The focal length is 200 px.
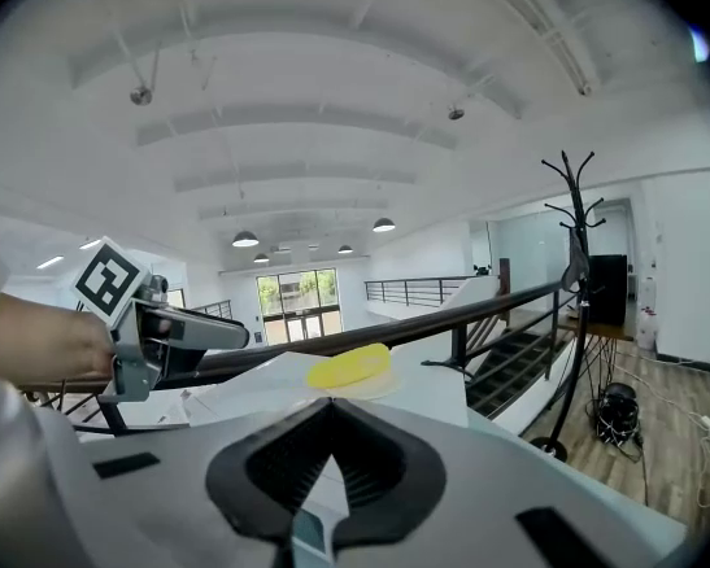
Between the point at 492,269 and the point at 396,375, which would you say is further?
the point at 492,269

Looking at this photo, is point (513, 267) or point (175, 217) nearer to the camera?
point (175, 217)

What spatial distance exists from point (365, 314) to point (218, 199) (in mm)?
5985

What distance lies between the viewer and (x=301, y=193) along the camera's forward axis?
14.712 ft

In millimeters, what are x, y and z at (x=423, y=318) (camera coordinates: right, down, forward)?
(249, 122, 689)

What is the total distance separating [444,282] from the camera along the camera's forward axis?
179.47 inches

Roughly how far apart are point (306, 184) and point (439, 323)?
174.59 inches

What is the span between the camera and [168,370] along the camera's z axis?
168 mm

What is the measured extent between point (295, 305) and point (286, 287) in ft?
2.355

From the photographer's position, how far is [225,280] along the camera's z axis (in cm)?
584.6

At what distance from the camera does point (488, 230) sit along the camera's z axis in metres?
4.549

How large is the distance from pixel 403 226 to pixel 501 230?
8.815ft

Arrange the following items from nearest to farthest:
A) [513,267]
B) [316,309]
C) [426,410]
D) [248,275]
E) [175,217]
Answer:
[426,410], [175,217], [513,267], [248,275], [316,309]

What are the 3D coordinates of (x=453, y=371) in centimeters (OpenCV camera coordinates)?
(18.6, 15.9, 32.9)

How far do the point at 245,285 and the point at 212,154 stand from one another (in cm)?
445.3

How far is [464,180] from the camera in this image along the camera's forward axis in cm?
368.7

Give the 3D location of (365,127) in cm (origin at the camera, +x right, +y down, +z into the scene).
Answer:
(21.6, -259.0, 282.1)

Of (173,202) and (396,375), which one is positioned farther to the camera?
(173,202)

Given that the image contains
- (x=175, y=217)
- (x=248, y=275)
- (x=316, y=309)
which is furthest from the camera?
(x=316, y=309)

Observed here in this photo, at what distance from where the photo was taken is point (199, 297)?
4.286m

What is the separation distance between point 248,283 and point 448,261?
239.28 inches

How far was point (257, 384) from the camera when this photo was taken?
1.069 ft

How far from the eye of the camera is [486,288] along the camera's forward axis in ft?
9.767
